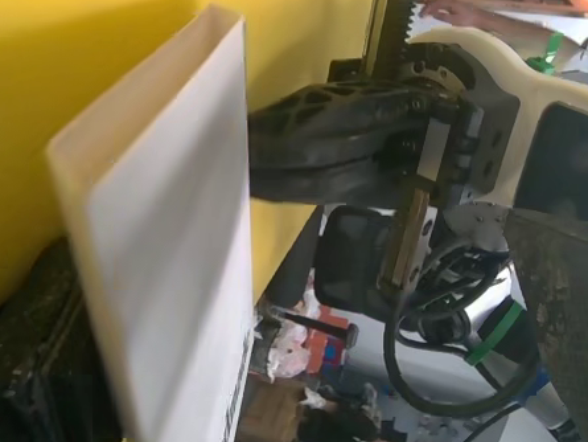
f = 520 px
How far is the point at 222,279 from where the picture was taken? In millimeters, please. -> Roughly 103 mm
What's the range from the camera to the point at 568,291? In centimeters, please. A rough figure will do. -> Roughly 8 cm
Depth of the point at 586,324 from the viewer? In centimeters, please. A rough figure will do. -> Roughly 7 cm
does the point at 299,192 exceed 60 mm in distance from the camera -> Yes
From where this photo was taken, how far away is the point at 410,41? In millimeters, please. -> Roughly 191 mm
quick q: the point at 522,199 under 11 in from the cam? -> Yes
